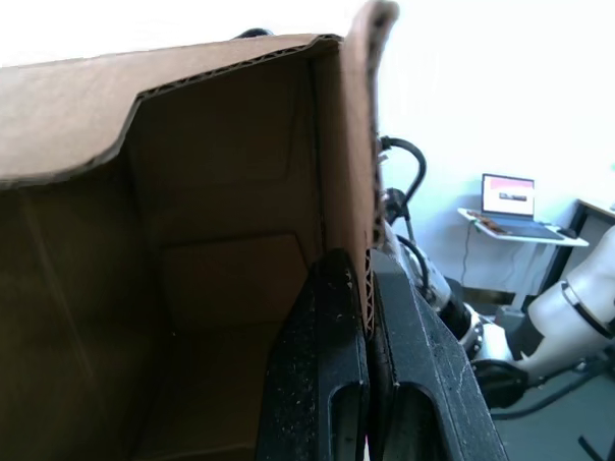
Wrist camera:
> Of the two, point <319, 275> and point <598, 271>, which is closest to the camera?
Point <319, 275>.
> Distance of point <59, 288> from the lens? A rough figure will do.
About 108 mm.
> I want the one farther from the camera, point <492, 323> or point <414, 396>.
Point <492, 323>.
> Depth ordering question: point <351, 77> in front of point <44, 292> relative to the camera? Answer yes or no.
Yes.
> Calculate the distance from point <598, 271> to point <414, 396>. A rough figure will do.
About 334 mm.
